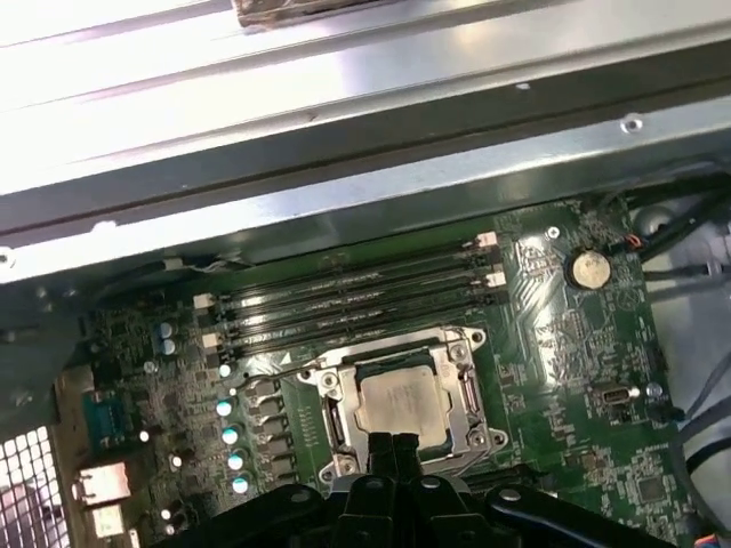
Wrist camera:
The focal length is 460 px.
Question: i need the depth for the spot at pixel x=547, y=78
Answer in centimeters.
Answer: Roughly 9.6 cm from the viewpoint.

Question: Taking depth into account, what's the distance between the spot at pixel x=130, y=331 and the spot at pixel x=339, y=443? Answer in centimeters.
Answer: 12.8 cm

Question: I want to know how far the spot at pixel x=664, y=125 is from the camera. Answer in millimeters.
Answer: Around 96 mm.

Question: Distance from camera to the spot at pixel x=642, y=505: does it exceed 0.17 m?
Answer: yes

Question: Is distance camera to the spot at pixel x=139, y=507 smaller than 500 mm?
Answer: yes

